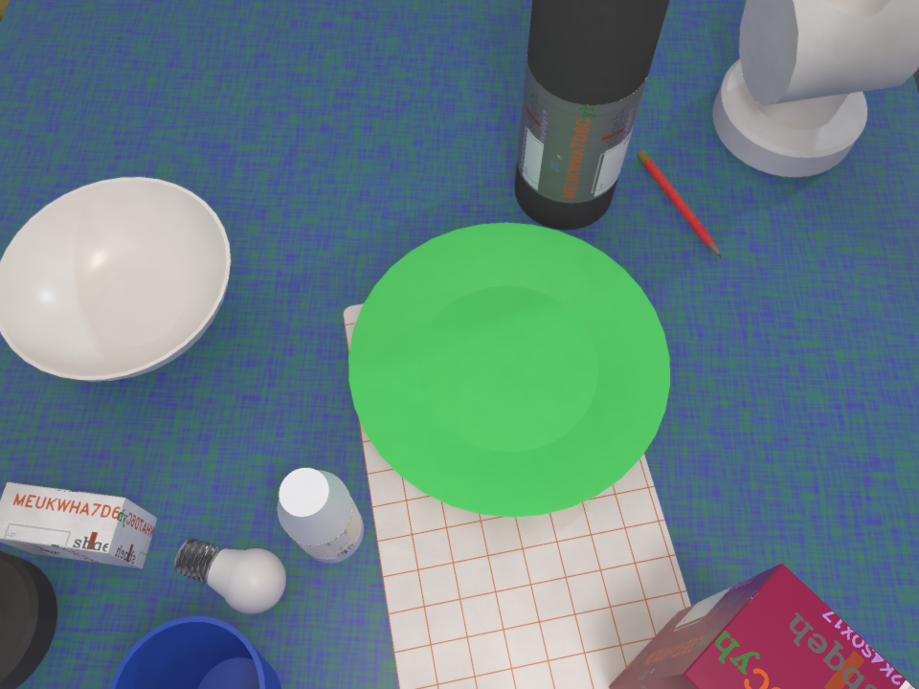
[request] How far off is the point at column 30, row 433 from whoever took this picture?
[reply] 23.8 inches
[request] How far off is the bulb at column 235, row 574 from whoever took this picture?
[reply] 20.4 inches
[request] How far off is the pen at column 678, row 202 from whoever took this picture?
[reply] 27.0 inches
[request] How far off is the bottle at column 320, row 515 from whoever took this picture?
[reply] 18.8 inches
